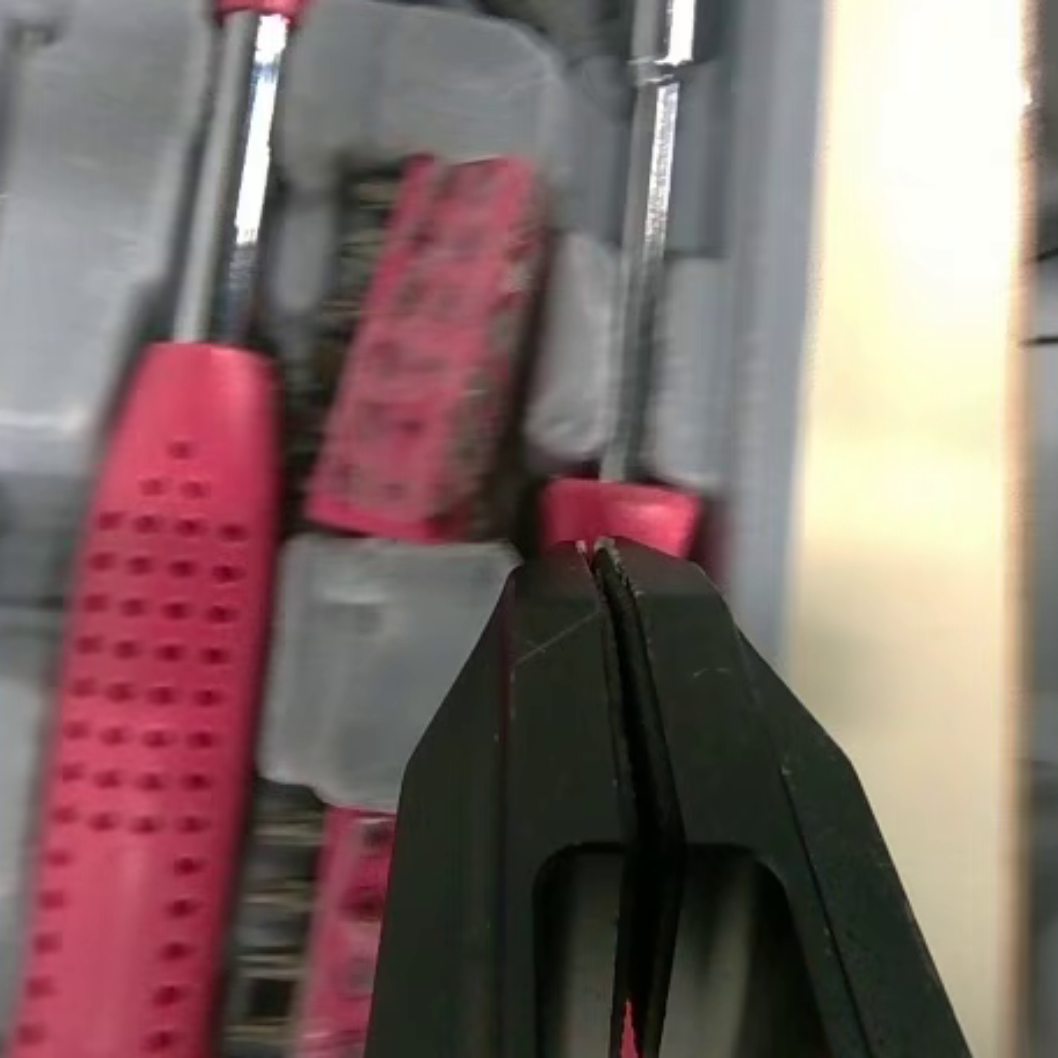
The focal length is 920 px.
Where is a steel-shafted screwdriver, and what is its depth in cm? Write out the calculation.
Pixel: (170, 599)
Edge pixels: (92, 493), (279, 517)
Size in the image = sqrt((279 - 92)^2 + (517 - 493)^2) = 189 px
True size: about 2.1 cm
Distance = focal length * true size / size in the image = 920 * 2.1 / 189 = 10.2 cm
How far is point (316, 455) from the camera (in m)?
0.11
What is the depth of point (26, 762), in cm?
10.6
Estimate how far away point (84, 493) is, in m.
0.11
